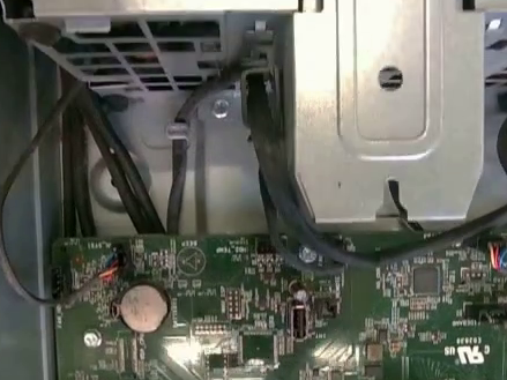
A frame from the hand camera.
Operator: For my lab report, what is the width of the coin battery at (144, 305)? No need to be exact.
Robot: About 2 cm across.
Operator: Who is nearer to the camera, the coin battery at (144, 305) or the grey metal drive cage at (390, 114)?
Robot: The grey metal drive cage, I think.
